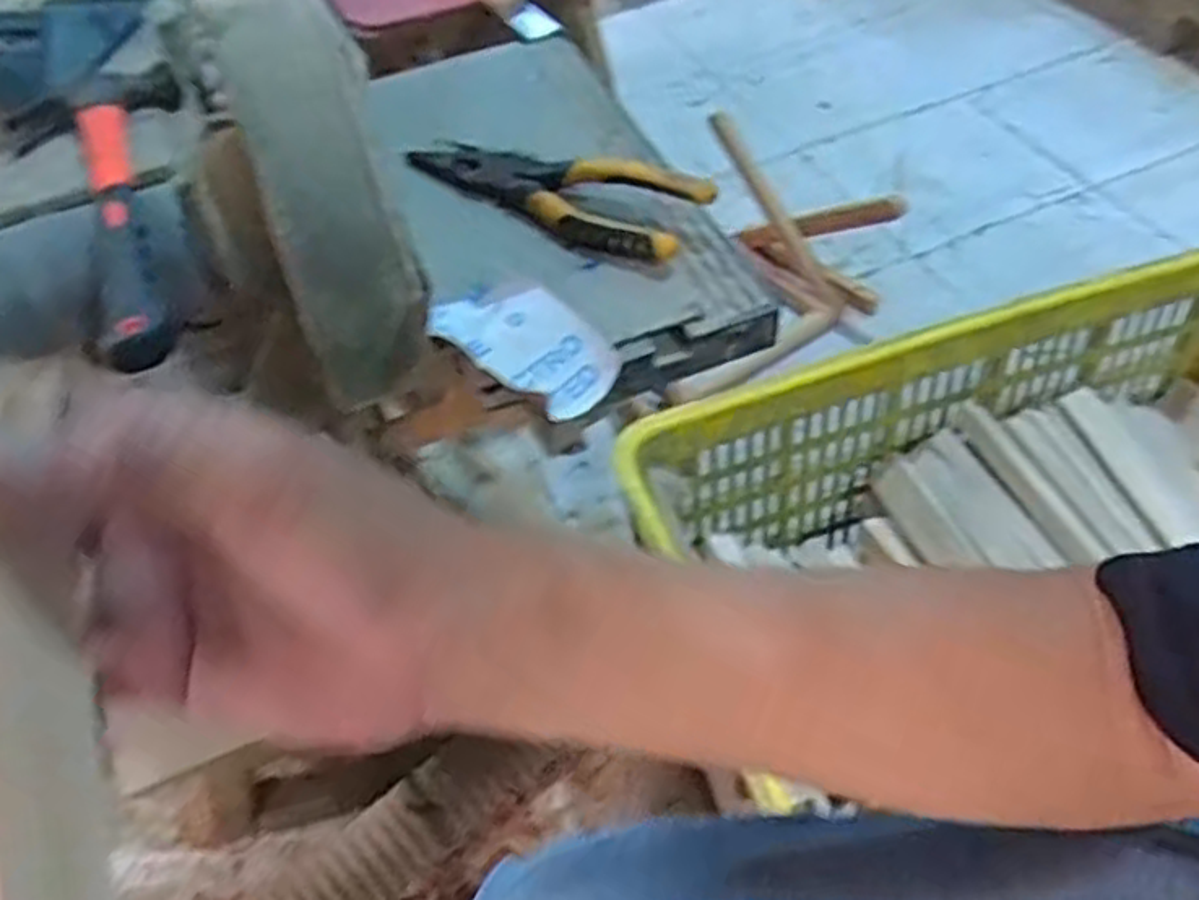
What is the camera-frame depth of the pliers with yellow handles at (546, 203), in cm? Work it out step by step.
Edges: (405, 155), (715, 197)
Physical size across the view ≈ 17.5 cm
Apparent size = √((715 - 405)² + (197 - 155)²) = 313 px
Focal length ≈ 980 px
Distance = focal length · physical size / apparent size = 980 · 17.5 / 313 = 54.8 cm
